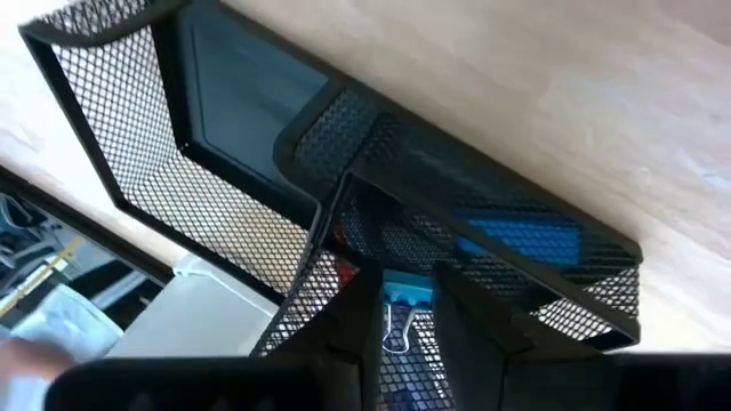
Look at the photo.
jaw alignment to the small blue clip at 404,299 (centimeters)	right by 0.0, then down by 0.4
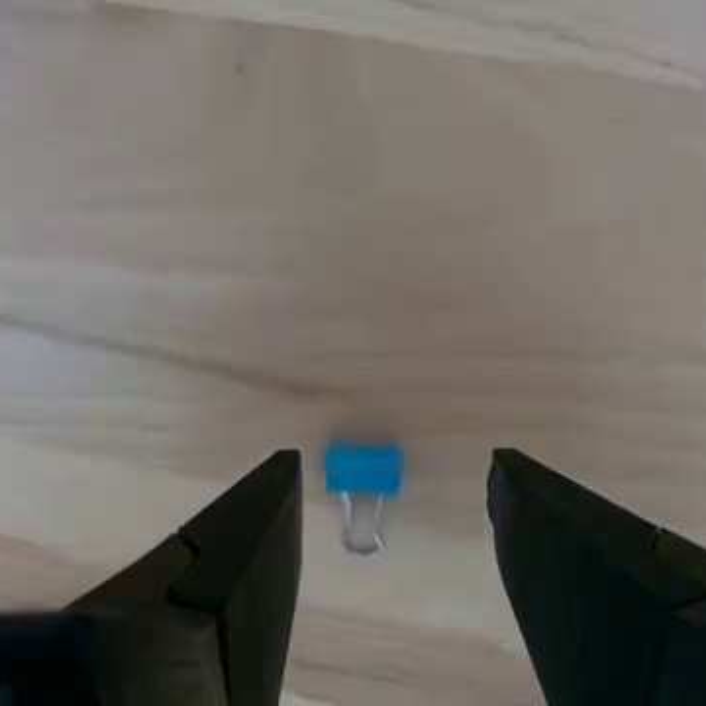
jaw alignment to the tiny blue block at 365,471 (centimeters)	left by 0.3, then down by 0.8
